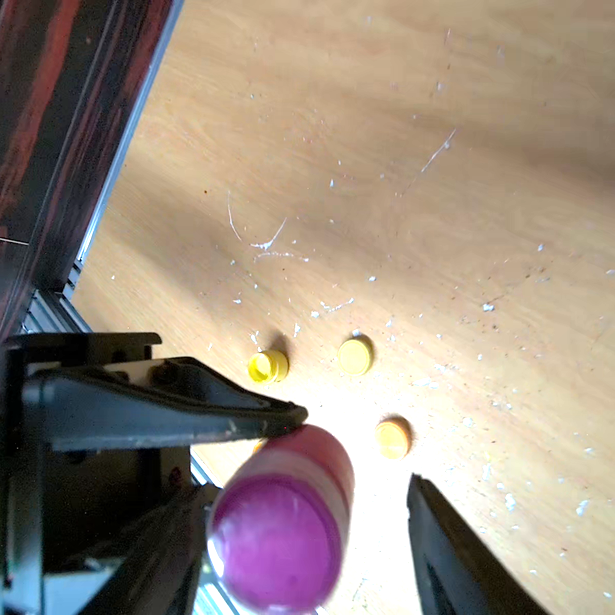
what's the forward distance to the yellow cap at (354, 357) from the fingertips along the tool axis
210 millimeters along the approach axis.
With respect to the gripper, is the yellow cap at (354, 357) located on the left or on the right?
That's right.
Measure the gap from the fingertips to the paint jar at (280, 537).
Close to 20 millimeters.
